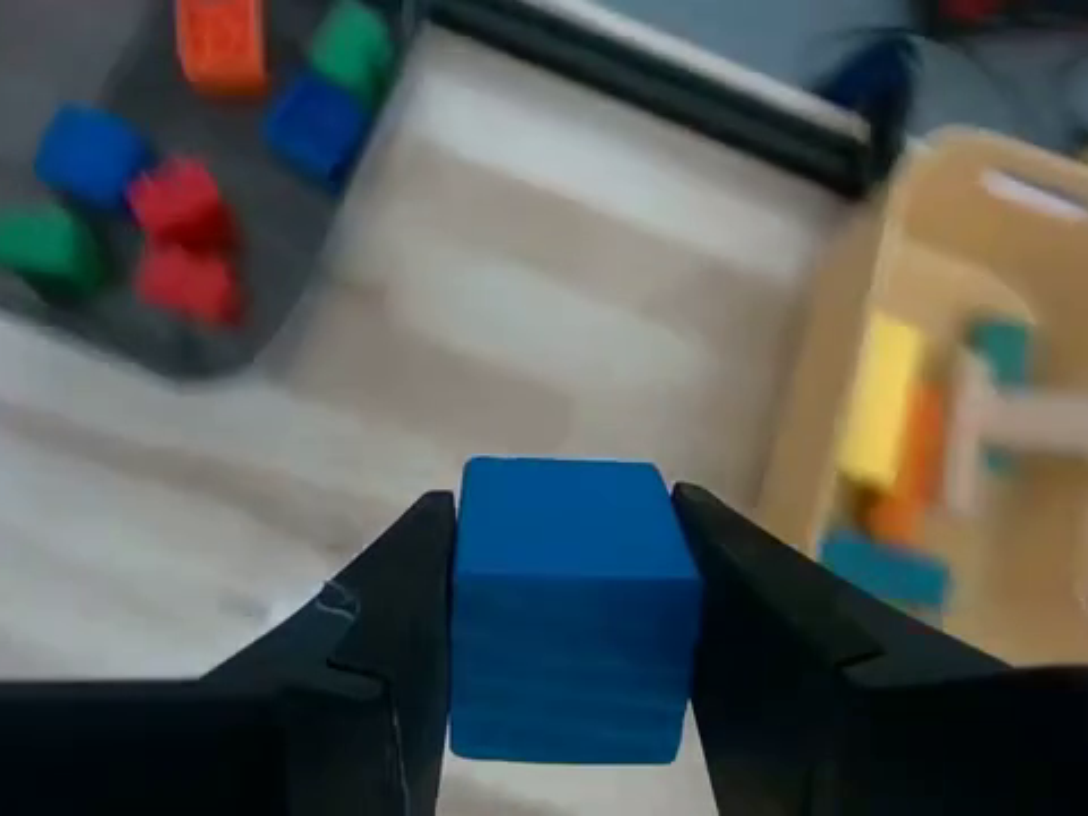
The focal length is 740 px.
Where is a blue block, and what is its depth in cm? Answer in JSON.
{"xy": [91, 157], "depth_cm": 29.2}
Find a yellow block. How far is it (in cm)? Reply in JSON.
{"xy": [887, 372], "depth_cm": 31.2}
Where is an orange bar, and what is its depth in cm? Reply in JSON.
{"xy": [898, 508], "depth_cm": 31.8}
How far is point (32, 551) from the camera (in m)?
0.301
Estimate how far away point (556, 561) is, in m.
0.085
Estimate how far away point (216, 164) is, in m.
0.324
